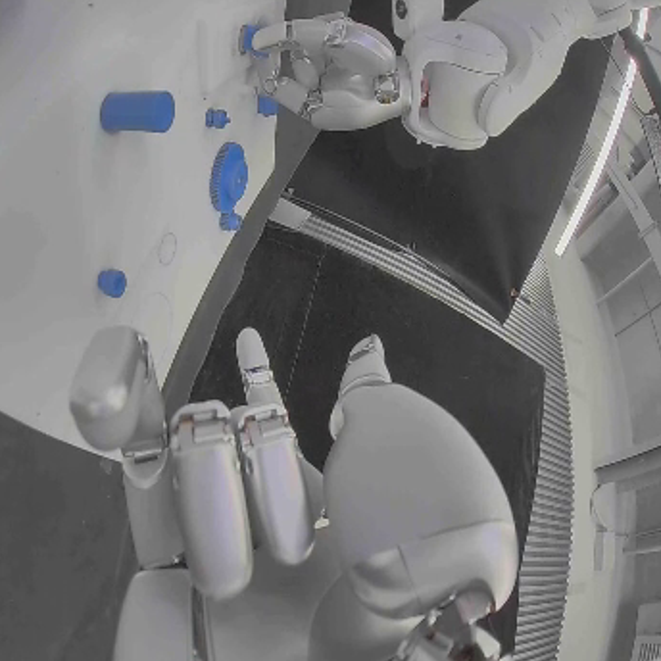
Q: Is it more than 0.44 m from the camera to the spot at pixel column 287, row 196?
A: Yep
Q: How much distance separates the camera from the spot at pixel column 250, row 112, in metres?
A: 0.268 m
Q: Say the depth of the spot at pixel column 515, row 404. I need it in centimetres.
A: 87.8 cm
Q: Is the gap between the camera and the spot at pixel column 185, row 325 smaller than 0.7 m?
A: Yep
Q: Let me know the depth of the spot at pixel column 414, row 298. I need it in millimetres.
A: 929 mm
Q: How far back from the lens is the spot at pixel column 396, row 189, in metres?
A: 1.006 m
